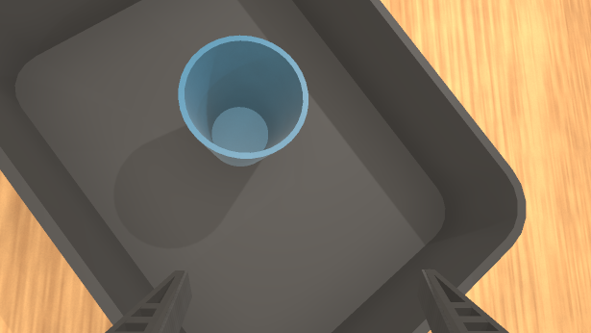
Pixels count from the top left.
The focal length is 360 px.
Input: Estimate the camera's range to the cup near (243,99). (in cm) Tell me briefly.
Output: The z-distance from the camera to the cup near (243,99) is 25.0 centimeters.
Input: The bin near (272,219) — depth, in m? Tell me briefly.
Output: Seen from the camera, the bin near (272,219) lies at a depth of 0.256 meters.
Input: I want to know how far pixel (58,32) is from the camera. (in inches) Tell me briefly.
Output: The z-distance from the camera to pixel (58,32) is 9.5 inches.
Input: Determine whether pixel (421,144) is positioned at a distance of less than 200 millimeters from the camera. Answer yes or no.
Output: No
